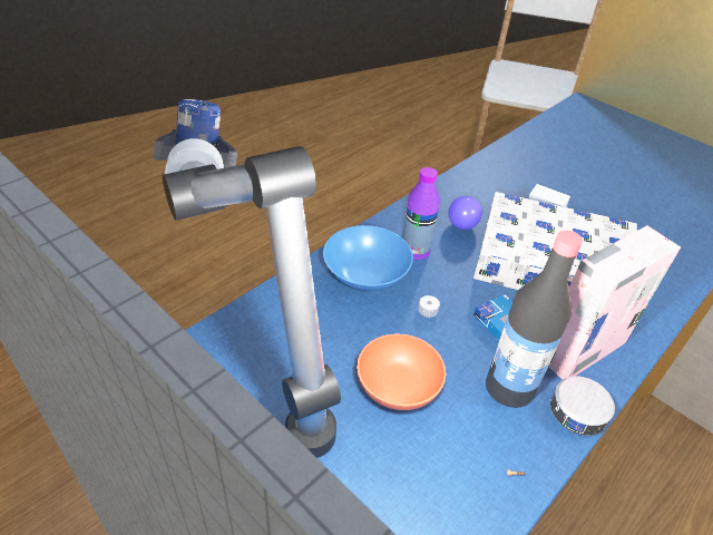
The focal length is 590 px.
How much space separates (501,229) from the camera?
109.2 cm

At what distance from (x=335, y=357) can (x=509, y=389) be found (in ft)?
0.881

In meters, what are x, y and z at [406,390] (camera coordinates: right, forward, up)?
(0.075, 0.886, -0.186)

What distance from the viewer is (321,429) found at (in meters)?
0.786

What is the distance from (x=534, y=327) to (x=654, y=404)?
1513 millimetres

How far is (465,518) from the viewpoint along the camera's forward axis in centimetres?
75.3

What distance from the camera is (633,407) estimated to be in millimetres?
1982

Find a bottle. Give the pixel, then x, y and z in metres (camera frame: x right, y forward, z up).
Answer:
(422,214), at (0.117, 1.035, 0.093)

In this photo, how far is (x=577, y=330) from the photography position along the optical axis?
858 mm

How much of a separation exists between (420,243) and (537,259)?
20.8cm

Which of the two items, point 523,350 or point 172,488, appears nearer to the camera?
point 172,488

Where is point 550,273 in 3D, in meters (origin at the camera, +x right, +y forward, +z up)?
(0.241, 0.728, -0.008)

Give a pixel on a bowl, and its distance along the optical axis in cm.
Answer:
[368, 256], 110.0 cm

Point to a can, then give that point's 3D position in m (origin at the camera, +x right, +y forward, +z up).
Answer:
(582,406), at (0.325, 0.847, -0.200)

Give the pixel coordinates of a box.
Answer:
[611, 298]

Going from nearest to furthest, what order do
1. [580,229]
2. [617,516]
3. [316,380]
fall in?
[316,380] < [580,229] < [617,516]

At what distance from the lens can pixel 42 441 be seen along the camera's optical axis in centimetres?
176.6

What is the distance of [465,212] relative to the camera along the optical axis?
44.74 inches

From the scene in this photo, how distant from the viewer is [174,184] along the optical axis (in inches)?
25.73

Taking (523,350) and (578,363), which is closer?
(523,350)

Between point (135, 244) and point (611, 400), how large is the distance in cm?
204.9
